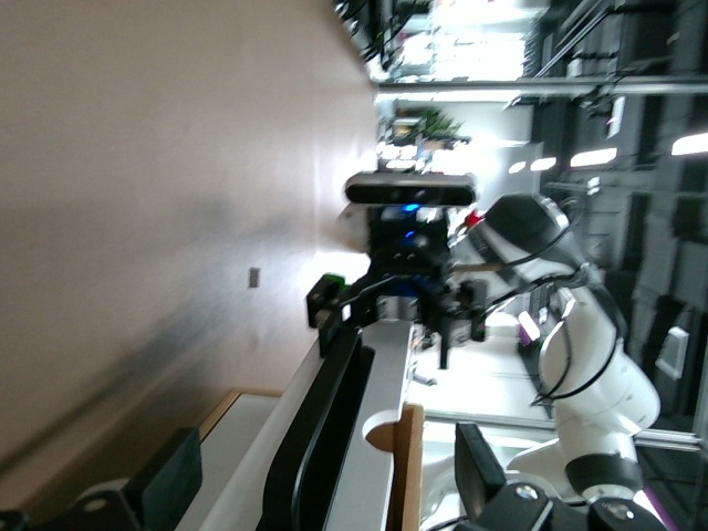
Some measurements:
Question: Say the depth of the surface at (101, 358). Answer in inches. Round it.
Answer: The depth is 11 in.

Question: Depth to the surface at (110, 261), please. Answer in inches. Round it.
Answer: The camera is 11 in from the surface at (110, 261).

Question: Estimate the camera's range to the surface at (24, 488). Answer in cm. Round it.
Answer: Depth: 23 cm.

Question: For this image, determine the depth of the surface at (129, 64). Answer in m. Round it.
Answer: Roughly 0.29 m from the viewpoint.

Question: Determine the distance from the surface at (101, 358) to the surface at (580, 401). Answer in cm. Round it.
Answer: Roughly 61 cm in a straight line.

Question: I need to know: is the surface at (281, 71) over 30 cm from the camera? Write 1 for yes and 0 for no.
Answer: 1

